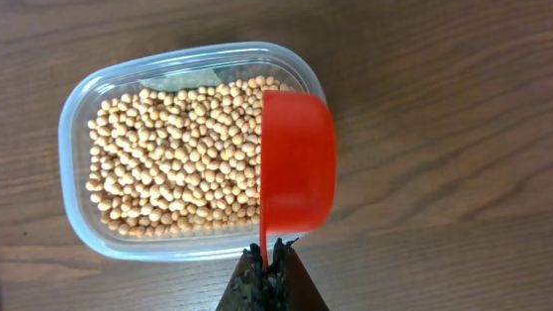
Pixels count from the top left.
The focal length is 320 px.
Looking at this photo, what's the depth of the point at (9, 301)?
Answer: 0.258 meters
Find which of the point at (531, 191) and the point at (198, 114) lies farther from the camera.
Answer: the point at (531, 191)
The point at (396, 21) closer than the point at (268, 309)?
Answer: no
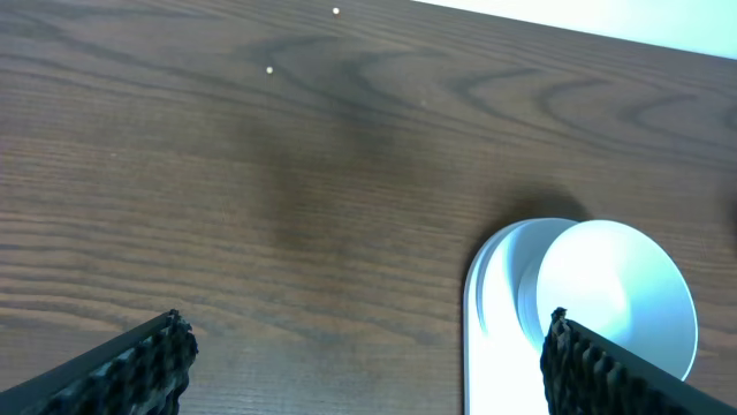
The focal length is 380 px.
Looking at this photo, what's the depth of the point at (696, 70)?
Answer: 0.448 meters
Find which of the point at (136, 294) and the point at (620, 205) lies farther from the camera.
Answer: the point at (620, 205)
The point at (212, 118) closer than the point at (113, 331)?
Answer: no
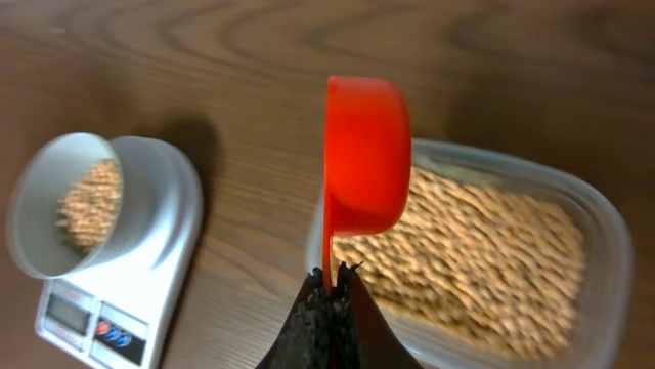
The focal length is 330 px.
Looking at this photo, what's the depth of the point at (137, 105)?
Answer: 0.385 meters
Find which of the point at (175, 197) and the point at (645, 245) lies farther from the camera.
Answer: the point at (175, 197)
The point at (441, 191) closer than the point at (480, 35)?
Answer: yes
